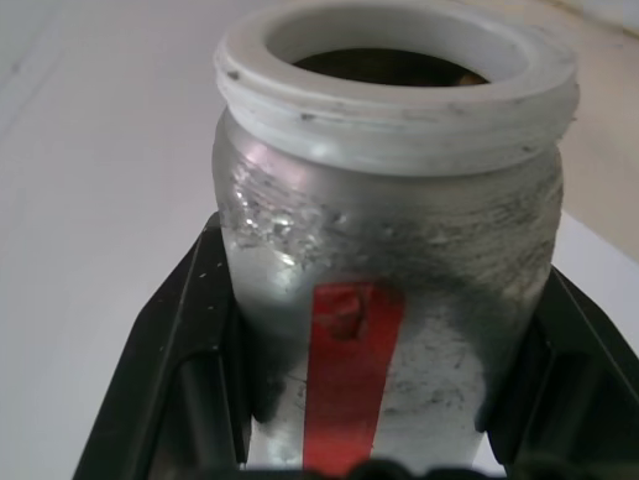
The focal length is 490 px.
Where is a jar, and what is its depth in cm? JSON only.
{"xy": [389, 202], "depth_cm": 5.3}
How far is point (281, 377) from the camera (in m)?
0.064
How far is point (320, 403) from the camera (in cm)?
6.3
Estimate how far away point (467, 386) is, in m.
0.063
